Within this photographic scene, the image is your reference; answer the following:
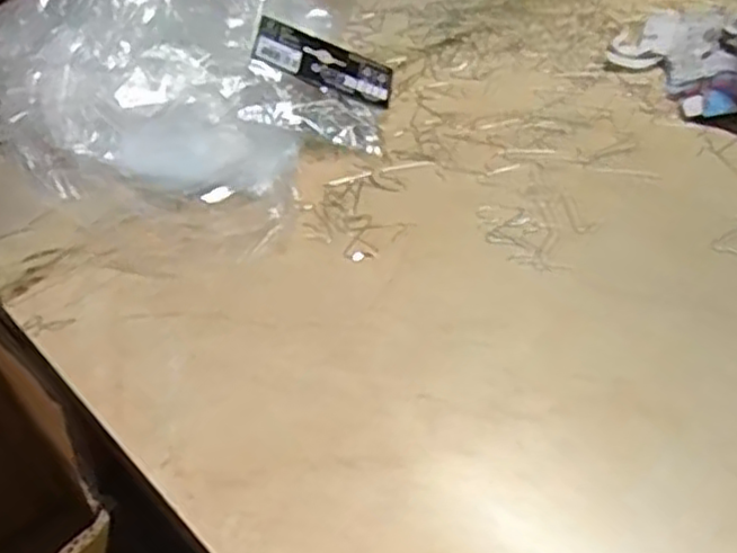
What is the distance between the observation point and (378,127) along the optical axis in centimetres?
51.6

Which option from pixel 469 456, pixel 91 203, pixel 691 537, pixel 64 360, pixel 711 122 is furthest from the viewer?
pixel 711 122

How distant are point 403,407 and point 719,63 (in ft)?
1.14

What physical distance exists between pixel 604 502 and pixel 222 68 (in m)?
0.35

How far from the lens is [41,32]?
46.9 cm

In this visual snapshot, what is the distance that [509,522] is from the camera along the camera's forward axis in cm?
33.2

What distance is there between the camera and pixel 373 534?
1.076 ft

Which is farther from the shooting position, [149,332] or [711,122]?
[711,122]

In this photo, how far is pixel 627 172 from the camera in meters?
0.48

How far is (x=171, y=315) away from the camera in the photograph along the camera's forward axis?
0.42 metres

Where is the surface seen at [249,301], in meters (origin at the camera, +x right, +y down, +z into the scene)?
(-0.065, 0.013, 0.424)

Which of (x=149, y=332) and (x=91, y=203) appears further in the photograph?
(x=91, y=203)

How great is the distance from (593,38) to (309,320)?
0.34 metres

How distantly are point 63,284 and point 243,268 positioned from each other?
3.92 inches

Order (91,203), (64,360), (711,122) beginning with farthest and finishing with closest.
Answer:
1. (711,122)
2. (91,203)
3. (64,360)

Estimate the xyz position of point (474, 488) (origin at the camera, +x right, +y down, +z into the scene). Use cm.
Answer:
(4.7, 9.3, 34.3)

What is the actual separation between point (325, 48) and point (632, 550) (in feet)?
1.24

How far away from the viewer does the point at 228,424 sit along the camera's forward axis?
365 mm

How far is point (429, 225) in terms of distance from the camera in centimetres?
45.9

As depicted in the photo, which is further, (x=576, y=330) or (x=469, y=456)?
(x=576, y=330)

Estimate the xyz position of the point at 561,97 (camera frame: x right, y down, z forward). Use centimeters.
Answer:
(13.4, -12.4, 54.1)

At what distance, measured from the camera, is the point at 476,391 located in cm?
37.8

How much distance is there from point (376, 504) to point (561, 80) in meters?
0.35
